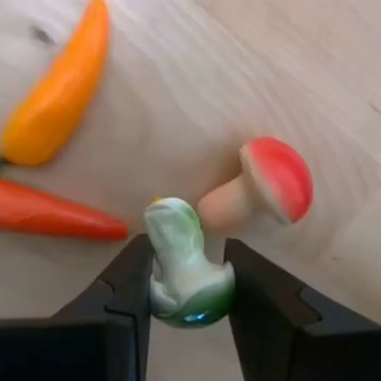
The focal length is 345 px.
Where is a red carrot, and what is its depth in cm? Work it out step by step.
Position in the image: (30, 207)
Opposite edges: (28, 233), (37, 189)
Apparent size = √((37 - 28)² + (233 - 189)²) = 45 px
Actual size ≈ 1.2 cm
Depth = focal length × actual size / apparent size = 345 × 1.2 / 45 = 9.2 cm
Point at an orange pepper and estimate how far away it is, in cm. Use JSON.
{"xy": [57, 101], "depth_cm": 8.8}
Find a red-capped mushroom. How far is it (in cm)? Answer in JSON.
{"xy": [268, 184], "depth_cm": 9.1}
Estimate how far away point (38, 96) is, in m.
0.088
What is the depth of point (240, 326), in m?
0.087
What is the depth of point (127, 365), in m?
0.048
